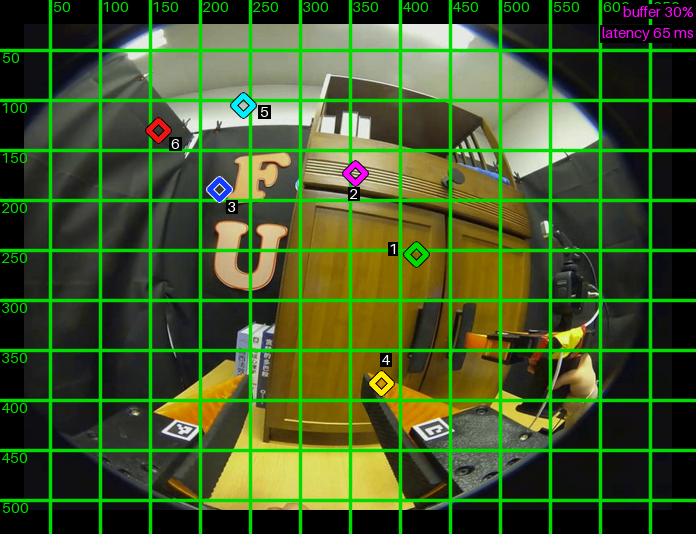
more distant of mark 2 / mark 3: Mark 3.
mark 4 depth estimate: 0.13 m.
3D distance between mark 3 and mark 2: 0.77 m.
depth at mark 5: 0.87 m.
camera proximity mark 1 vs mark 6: Mark 1.
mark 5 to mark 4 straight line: 1.50 m.
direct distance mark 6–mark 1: 1.12 m.
